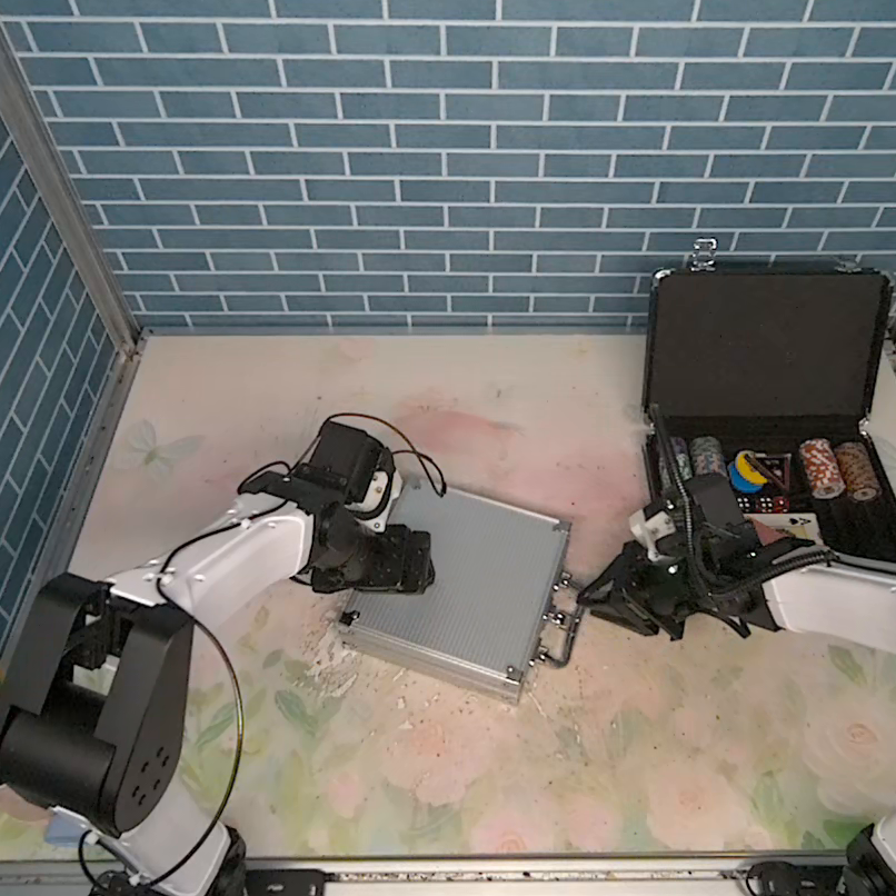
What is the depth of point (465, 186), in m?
1.08
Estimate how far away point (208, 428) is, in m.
1.12
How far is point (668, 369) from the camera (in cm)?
105.6
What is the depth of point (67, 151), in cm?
103.1
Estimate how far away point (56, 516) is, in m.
1.08
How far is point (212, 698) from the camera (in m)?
0.88
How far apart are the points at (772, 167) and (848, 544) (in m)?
0.49
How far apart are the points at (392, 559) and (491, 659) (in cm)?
14.8
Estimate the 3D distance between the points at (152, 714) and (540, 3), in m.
0.79
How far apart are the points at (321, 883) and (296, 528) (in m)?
0.38
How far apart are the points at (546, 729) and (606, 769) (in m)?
0.07
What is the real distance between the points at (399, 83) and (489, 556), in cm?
56.3
